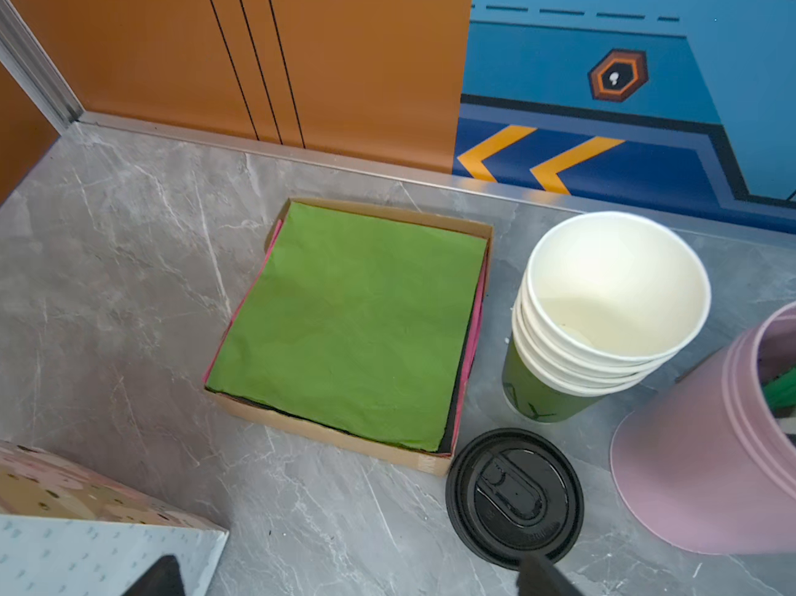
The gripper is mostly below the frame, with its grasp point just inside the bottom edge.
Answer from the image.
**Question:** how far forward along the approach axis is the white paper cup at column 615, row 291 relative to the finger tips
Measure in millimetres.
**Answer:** Looks like 194 mm.

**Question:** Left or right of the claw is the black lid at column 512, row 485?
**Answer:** From what I can see, right.

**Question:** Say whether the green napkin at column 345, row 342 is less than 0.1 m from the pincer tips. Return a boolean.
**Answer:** False

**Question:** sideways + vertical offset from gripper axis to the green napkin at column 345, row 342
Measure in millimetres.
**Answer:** You'd move 8 mm to the left and 73 mm down.

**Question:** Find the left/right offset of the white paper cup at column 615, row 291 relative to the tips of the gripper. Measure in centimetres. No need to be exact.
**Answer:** My estimate is 17 cm to the right.

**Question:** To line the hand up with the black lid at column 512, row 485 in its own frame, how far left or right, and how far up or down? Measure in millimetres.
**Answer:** Aligning the claw with the black lid at column 512, row 485 in the gripper's frame takes 111 mm to the right and 123 mm down.

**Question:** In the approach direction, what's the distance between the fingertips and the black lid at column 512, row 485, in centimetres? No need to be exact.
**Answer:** The black lid at column 512, row 485: 15 cm.

